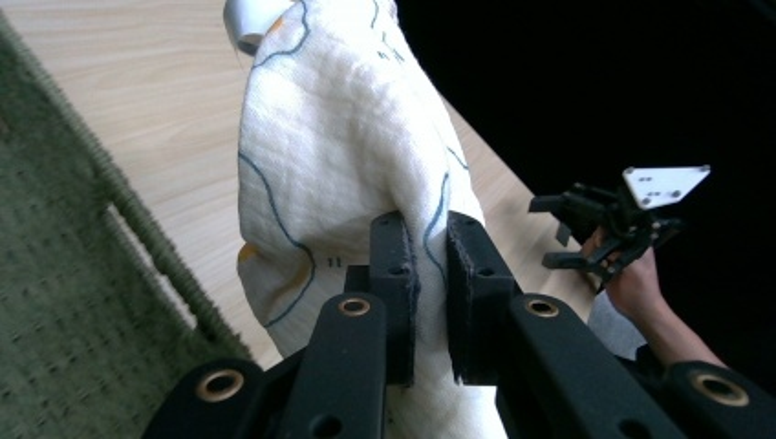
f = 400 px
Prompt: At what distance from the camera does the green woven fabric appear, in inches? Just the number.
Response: 9.3

